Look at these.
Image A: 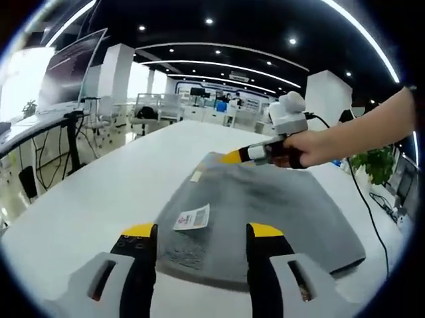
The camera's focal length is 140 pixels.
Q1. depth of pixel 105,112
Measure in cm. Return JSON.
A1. {"value_cm": 231.8}

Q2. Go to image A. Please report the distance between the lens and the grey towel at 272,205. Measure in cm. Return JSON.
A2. {"value_cm": 23.0}

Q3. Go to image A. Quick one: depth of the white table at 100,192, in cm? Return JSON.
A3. {"value_cm": 18.0}

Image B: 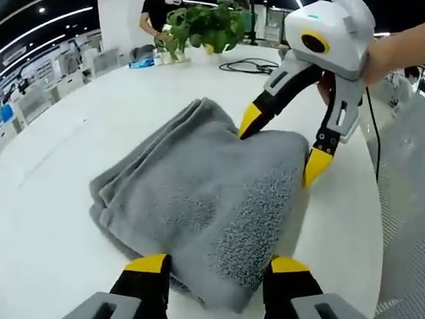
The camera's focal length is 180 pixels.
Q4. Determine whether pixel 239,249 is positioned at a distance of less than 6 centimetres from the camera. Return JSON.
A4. {"value": false}

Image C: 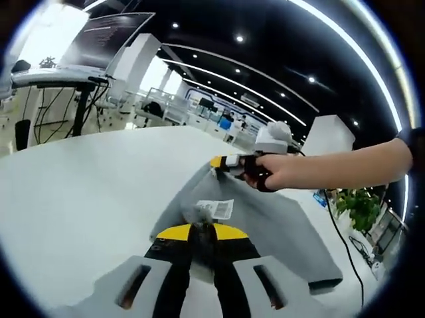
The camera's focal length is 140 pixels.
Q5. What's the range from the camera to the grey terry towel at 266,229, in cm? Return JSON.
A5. {"value_cm": 22.3}

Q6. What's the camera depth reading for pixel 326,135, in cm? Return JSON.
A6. {"value_cm": 261.1}

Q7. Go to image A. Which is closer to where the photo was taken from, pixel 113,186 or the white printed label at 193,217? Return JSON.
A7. {"value": "white printed label at 193,217"}

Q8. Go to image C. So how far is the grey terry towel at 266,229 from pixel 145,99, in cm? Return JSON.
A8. {"value_cm": 281.2}

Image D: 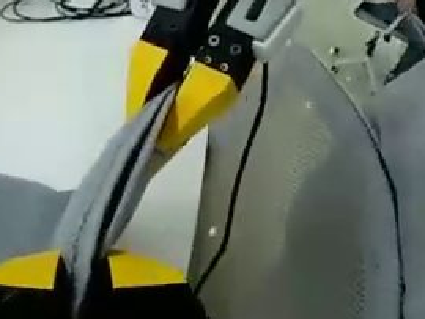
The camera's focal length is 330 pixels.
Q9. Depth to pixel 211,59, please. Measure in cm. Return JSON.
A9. {"value_cm": 15.7}

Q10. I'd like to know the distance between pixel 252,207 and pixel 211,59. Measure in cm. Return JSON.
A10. {"value_cm": 24.1}

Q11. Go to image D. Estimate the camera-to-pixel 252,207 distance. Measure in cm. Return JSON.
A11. {"value_cm": 37.0}

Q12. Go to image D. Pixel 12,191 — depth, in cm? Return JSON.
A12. {"value_cm": 31.1}

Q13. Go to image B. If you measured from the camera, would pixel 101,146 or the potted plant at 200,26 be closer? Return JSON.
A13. {"value": "pixel 101,146"}

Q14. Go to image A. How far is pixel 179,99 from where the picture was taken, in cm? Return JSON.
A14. {"value_cm": 258.8}

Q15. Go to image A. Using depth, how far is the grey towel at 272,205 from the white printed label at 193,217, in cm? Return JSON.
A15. {"value_cm": 15.7}

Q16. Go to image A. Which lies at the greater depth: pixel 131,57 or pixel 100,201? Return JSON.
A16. {"value": "pixel 131,57"}

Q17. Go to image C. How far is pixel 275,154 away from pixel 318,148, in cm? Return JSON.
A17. {"value_cm": 368.4}

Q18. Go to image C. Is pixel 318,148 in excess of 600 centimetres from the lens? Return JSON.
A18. {"value": false}

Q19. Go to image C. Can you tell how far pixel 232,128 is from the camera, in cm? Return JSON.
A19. {"value_cm": 320.9}

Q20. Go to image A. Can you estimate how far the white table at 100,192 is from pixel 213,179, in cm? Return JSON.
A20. {"value_cm": 22.1}

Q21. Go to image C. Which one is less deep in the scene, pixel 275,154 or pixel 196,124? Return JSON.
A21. {"value": "pixel 275,154"}

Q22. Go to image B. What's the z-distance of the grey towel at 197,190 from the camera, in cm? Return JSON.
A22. {"value_cm": 14.9}

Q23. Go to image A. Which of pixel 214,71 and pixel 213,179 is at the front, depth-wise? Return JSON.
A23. {"value": "pixel 213,179"}

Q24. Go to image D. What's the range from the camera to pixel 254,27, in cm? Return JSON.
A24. {"value_cm": 15.4}

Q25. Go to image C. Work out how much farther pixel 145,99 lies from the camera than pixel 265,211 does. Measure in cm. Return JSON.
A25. {"value_cm": 204.2}

